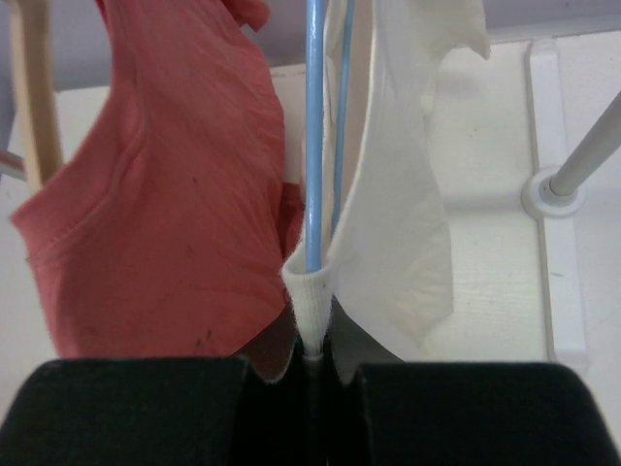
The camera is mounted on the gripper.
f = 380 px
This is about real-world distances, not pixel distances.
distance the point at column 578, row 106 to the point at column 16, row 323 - 83 centimeters
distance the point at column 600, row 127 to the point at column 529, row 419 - 32 centimeters
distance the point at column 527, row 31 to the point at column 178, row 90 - 45 centimeters
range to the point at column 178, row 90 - 26 centimeters
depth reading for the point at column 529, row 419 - 3 centimeters
